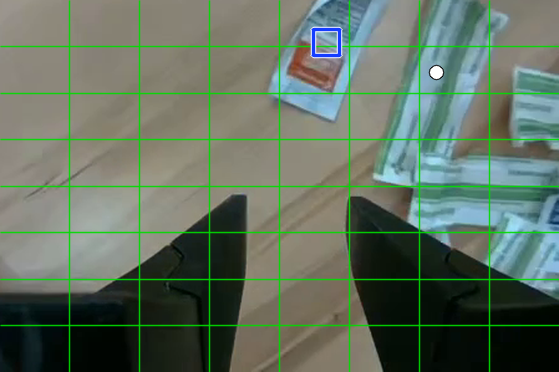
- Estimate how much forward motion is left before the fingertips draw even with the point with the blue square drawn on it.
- Approximately 72 mm.
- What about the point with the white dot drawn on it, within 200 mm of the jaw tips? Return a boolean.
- True
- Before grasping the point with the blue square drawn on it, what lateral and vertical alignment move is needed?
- 15 mm to the right / 41 mm up.
